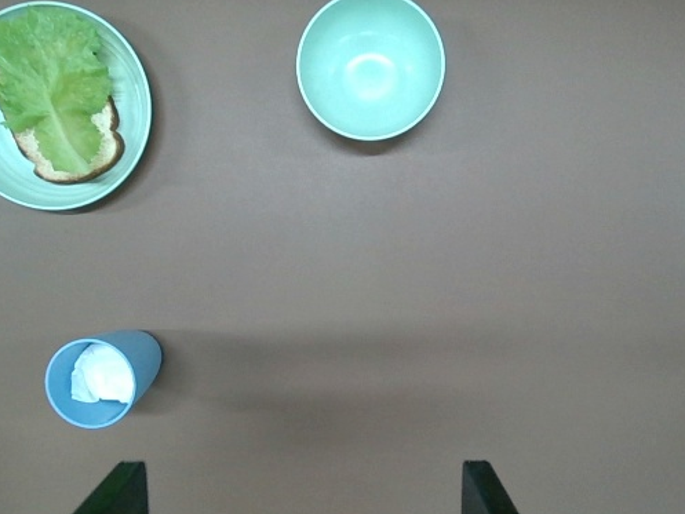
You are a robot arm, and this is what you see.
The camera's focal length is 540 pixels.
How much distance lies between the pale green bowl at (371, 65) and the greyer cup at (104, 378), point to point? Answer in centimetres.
39.9 cm

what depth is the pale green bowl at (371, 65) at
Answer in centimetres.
53.6 cm

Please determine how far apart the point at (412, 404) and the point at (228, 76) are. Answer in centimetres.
38.9 cm

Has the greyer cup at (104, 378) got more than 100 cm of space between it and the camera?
no

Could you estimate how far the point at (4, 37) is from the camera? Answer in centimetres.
50.8 cm

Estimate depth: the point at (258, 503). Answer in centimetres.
57.0 cm

